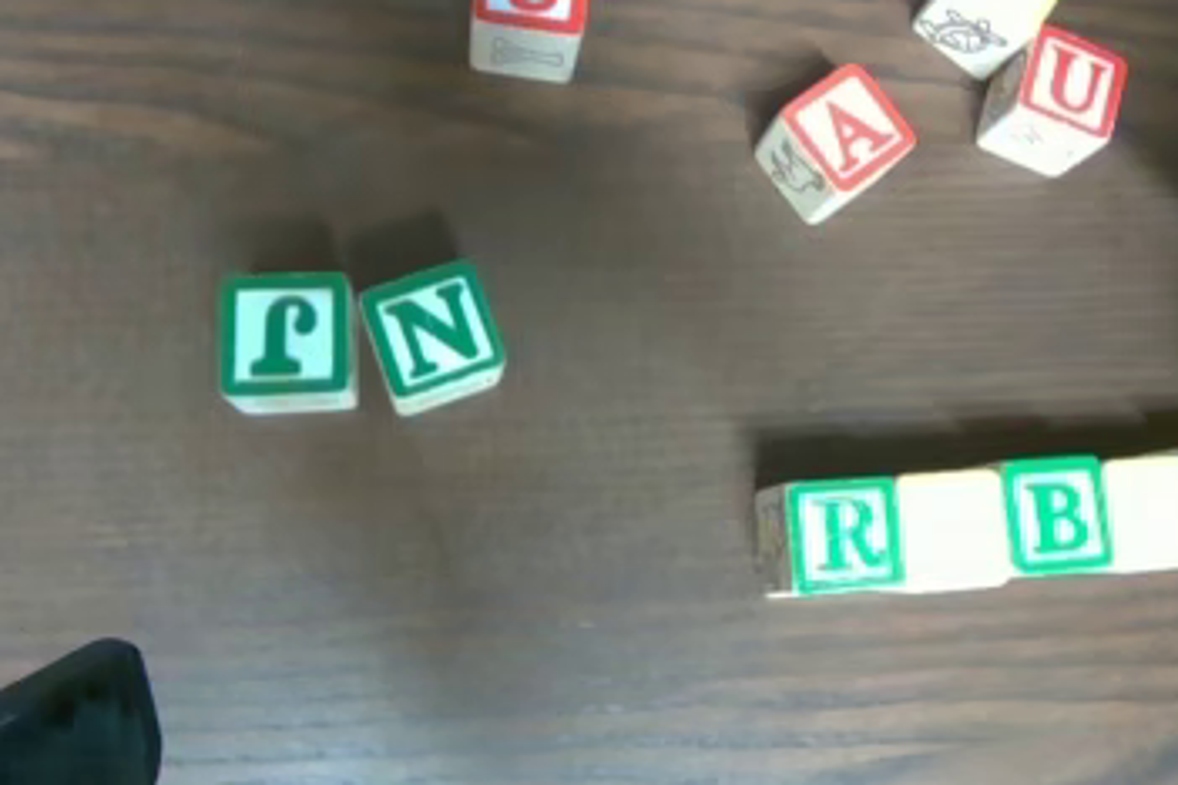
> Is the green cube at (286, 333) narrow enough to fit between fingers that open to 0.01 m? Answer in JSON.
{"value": false}
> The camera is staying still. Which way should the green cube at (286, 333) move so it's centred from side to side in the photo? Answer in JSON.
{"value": "right"}
